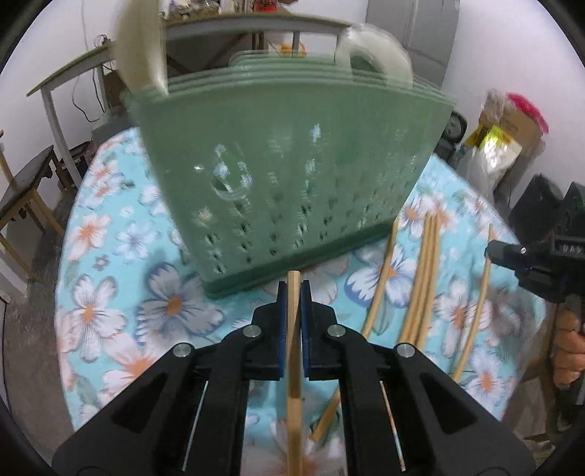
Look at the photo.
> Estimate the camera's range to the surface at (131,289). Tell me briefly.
Roughly 137 mm from the viewpoint.
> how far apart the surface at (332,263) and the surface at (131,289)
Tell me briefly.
161 mm or so.
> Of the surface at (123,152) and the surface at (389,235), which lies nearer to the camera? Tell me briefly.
The surface at (389,235), it seems.
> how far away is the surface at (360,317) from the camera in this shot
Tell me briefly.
Around 146 mm.
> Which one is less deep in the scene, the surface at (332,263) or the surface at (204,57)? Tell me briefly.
Pretty sure it's the surface at (332,263).
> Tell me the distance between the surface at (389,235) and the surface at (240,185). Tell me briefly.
It comes to 157 mm.
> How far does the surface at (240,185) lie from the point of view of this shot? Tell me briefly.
About 92 mm.
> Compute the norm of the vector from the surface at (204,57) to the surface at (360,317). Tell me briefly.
roughly 1708 mm
